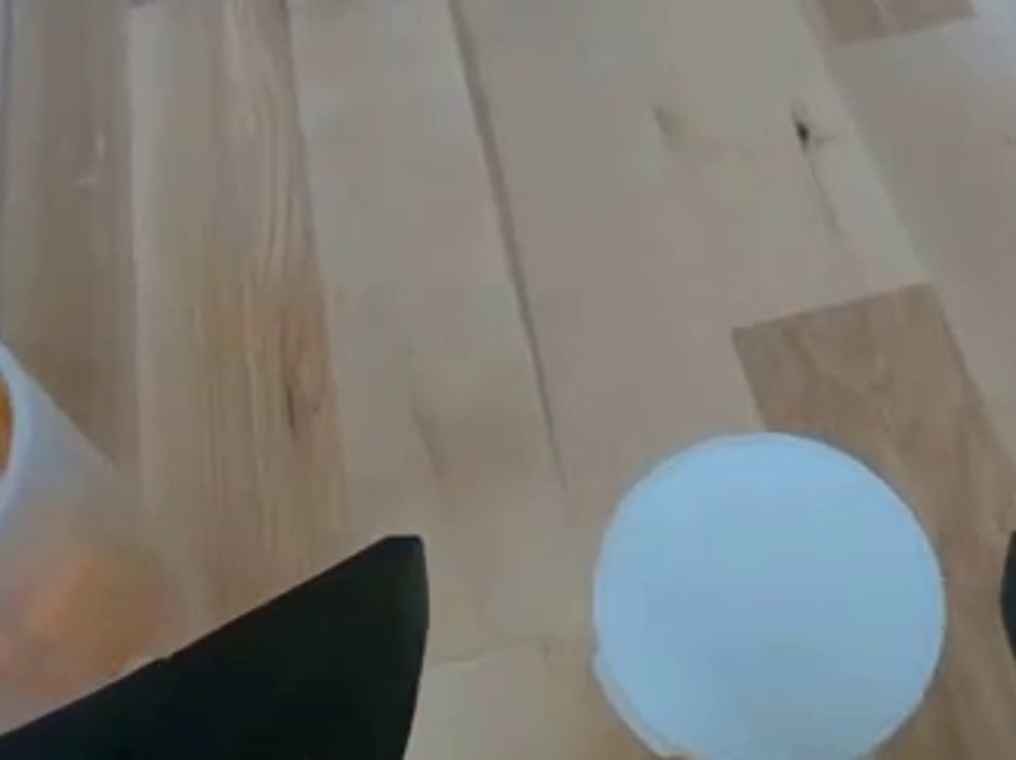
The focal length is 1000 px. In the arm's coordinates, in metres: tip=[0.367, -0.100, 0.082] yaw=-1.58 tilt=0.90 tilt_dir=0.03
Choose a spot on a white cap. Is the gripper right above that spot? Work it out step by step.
White cap: at (767, 600)
Spot straight below the gripper: (722, 635)
Error right in the image ≈ 0.006 m
Error up in the image ≈ 0.005 m
Image right, in the arm's axes = (cos(yaw), sin(yaw)) = (cos(-1.58), sin(-1.58)) = (-0.009, -1.000)
Image up, in the arm's axes = (-sin(yaw), cos(yaw)) = (1.000, -0.009)
Move = error right × image right + error up × image up = 0.006 × (-0.009, -1.000) + 0.005 × (1.000, -0.009) = (0.005, -0.006) m
New position = tip + move = (0.367, -0.100) + (0.005, -0.006) = (0.372, -0.106) m
Distance to move = √(0.005² + (-0.006)²) = 0.008 m
Lined up (within 0.02 m)? 0.008 < 0.02, so yes
